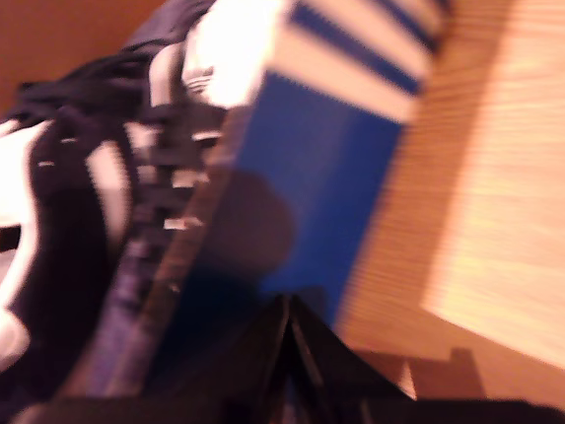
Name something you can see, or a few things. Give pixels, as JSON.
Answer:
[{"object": "shoe", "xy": [69, 251]}]

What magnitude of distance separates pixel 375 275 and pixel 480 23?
0.151 m

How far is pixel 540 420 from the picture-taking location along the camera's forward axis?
5.4 centimetres

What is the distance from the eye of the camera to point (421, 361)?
0.184 m

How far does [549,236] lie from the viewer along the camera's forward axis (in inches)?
7.27

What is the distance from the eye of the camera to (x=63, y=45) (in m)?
0.253

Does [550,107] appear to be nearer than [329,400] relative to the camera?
No

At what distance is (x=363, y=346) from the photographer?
0.197 metres

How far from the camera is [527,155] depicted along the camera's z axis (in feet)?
0.668

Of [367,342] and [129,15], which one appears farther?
[129,15]

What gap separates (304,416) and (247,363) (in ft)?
0.071

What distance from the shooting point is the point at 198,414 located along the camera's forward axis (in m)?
0.055

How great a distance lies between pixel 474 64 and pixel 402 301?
0.131m

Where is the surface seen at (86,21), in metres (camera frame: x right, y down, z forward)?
(-0.114, -0.111, 0.263)

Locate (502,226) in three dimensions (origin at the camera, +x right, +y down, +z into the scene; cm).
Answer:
(9.5, 0.6, 19.4)

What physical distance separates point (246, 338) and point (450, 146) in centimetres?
16.2

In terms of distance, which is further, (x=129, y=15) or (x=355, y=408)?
(x=129, y=15)

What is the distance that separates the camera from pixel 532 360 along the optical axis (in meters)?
0.169
